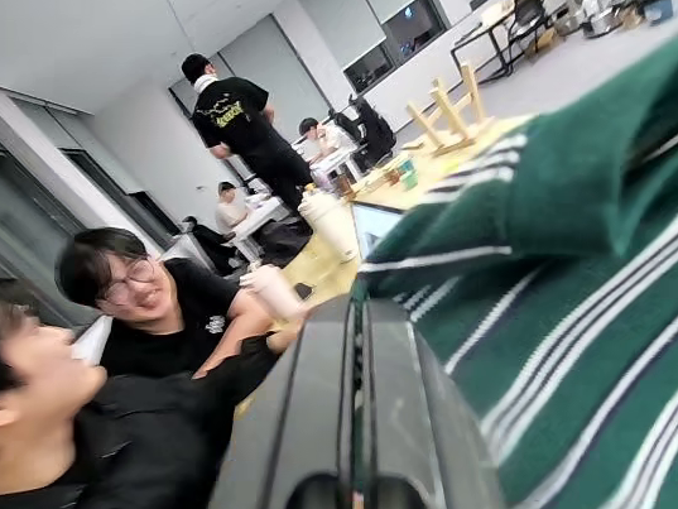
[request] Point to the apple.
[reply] I don't see any apple in this image.
[request] Locate a striped cloth with one point.
[reply] (588, 313)
